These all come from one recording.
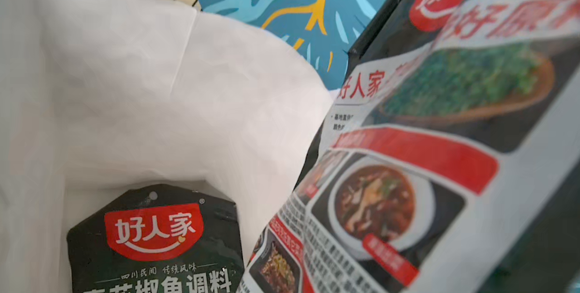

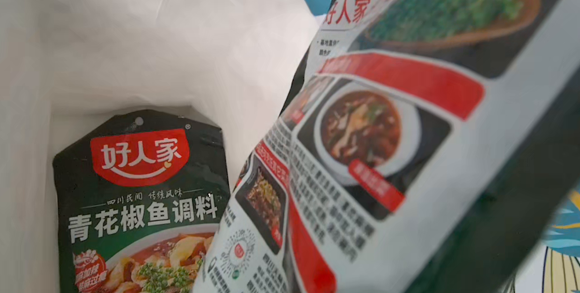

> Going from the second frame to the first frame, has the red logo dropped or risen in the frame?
Dropped
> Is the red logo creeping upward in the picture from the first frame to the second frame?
Yes
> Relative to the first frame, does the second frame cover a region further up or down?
Down
